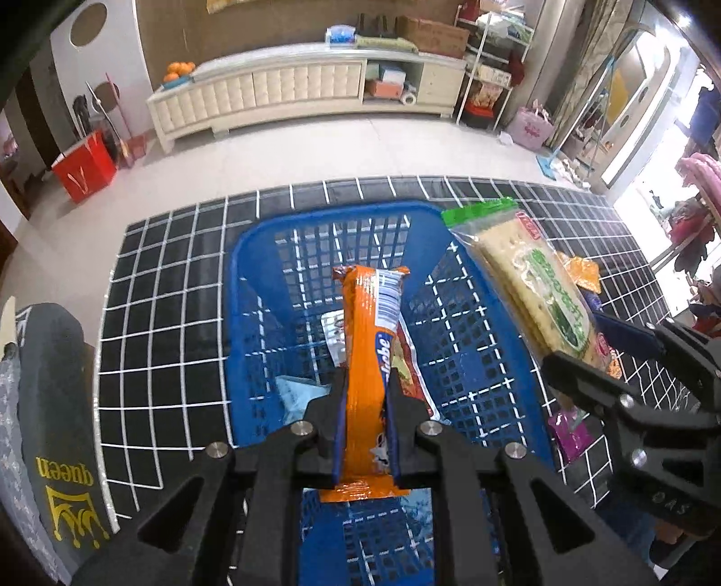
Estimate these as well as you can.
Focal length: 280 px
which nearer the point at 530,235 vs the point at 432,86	The point at 530,235.
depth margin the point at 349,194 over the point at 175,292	0.093 meters.
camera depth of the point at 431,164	1.149 meters.
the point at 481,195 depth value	0.418 meters.
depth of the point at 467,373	0.209 meters.
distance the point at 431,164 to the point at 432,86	0.580 meters.
